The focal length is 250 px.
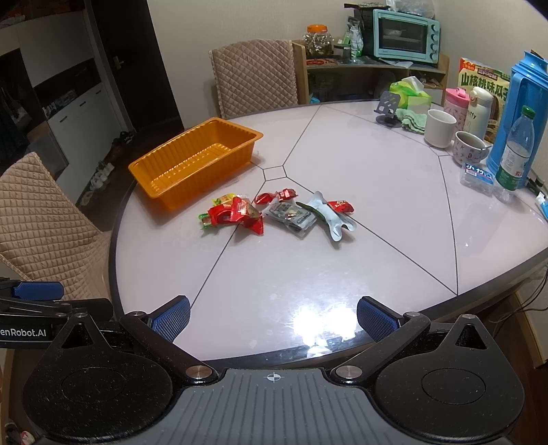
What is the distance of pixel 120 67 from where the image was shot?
2.212 metres

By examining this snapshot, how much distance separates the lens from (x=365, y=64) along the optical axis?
1.029 m

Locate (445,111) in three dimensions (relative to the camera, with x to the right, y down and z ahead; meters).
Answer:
(0.495, -0.362, 0.550)

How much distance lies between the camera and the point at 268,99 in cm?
126.2

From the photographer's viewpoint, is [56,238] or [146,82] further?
[146,82]

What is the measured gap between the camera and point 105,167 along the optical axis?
2.175 meters

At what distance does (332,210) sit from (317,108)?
517 millimetres

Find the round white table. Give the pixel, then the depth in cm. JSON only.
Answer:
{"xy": [394, 219], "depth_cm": 41.8}

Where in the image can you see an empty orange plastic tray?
[195,161]

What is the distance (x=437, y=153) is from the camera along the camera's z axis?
540mm

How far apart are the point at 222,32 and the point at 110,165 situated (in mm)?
1873

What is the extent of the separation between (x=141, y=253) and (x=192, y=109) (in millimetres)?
1391

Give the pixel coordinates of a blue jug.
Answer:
[516,94]

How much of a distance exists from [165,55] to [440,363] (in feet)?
5.679

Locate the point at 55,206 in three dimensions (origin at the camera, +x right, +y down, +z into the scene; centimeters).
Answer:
(-89.2, -12.4, 75.7)

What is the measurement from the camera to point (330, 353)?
0.960 feet

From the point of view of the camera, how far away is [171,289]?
384 millimetres

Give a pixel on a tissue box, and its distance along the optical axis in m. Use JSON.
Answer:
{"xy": [411, 94], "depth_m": 0.634}

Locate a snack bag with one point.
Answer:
(481,83)

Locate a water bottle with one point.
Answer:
(515, 151)

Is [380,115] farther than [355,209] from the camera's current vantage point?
Yes

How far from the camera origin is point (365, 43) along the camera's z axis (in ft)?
3.513

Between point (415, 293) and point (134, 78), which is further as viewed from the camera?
point (134, 78)
